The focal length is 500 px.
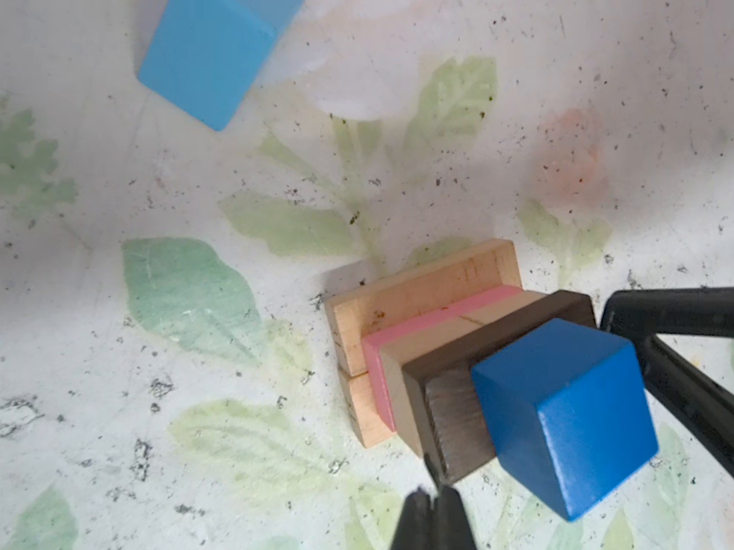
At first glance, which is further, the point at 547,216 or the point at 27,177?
the point at 547,216

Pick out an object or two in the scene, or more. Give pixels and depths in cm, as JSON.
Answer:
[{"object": "dark blue cube", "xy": [570, 414], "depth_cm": 10.9}, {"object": "dark brown bar", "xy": [439, 388], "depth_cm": 13.2}, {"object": "light blue wedge block", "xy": [215, 30], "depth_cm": 14.7}]

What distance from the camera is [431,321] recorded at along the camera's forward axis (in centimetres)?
17.2

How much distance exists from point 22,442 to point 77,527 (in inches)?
1.17

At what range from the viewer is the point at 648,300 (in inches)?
5.43

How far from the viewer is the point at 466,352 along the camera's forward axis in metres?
0.14

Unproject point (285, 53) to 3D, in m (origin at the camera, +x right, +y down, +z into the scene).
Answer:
(-0.027, -0.072, 0.174)

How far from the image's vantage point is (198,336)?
17.6cm

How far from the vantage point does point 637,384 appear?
11.4cm

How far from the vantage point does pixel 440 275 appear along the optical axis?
184 mm

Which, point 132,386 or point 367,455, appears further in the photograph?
point 367,455

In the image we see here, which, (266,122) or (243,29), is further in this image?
(266,122)

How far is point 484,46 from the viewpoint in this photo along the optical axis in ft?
0.64

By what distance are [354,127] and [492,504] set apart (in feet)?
0.52

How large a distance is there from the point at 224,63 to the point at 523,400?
12.2 centimetres

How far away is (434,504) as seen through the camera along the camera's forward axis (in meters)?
0.09

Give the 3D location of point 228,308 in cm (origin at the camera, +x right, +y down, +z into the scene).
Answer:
(-4.5, 1.0, 17.8)

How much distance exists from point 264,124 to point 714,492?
0.29m
